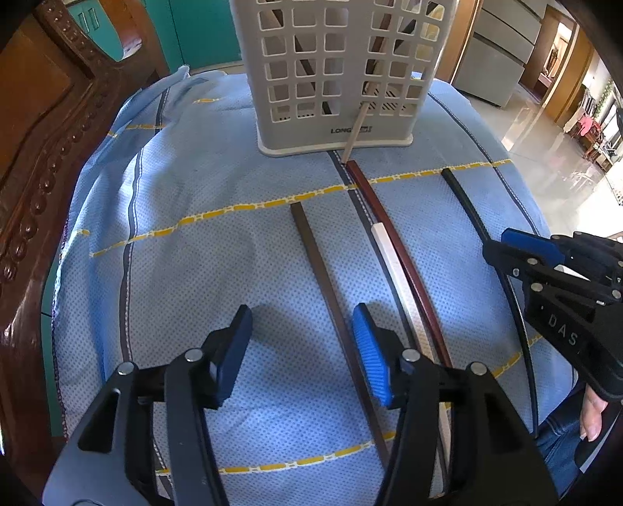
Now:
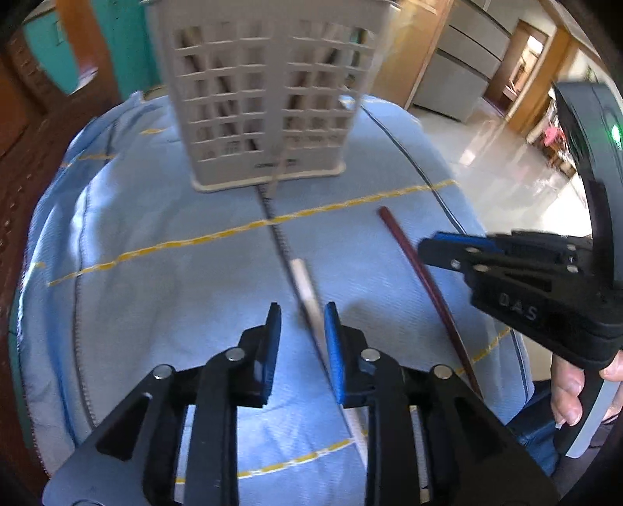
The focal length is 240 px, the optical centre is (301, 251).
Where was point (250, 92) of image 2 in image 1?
[329, 52]
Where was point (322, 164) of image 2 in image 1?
[394, 134]
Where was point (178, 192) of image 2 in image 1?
[244, 156]
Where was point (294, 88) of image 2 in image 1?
[372, 53]
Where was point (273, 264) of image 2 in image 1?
[355, 229]
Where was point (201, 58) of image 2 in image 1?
[282, 14]
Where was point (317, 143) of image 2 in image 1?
[391, 111]
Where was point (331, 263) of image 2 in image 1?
[412, 230]
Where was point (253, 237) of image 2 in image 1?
[333, 201]
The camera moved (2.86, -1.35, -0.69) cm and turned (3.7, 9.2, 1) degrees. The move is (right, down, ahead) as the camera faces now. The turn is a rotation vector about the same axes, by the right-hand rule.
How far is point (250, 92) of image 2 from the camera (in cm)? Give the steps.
In image 1: (329, 52)
Lens distortion: too large to triangulate
Depth by eye ≈ 12.0 cm
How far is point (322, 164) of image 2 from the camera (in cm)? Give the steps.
In image 1: (394, 134)
Lens distortion: too large to triangulate
Depth by eye ≈ 19.7 cm
